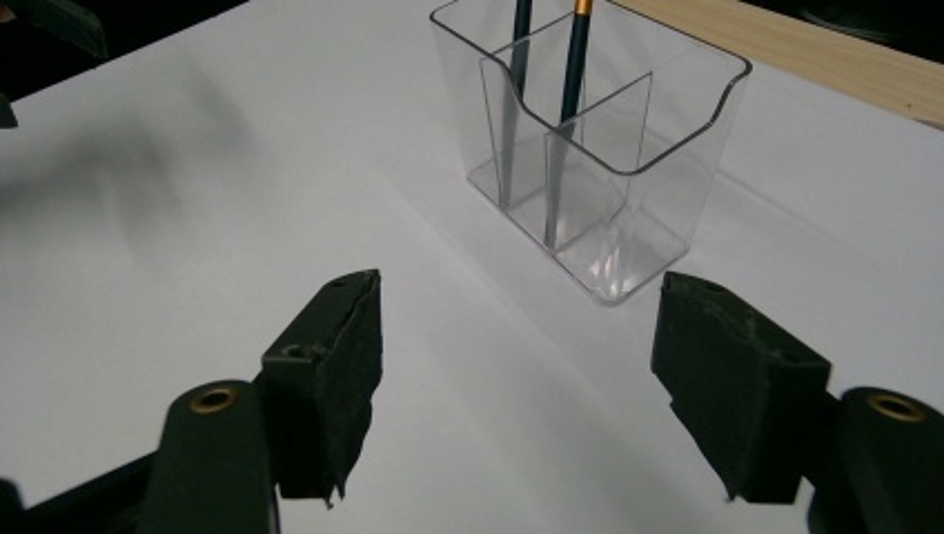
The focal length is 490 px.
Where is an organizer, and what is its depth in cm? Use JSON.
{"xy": [597, 181], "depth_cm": 17.8}
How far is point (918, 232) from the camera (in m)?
0.234
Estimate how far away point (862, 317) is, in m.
0.212
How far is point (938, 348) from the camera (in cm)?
19.8
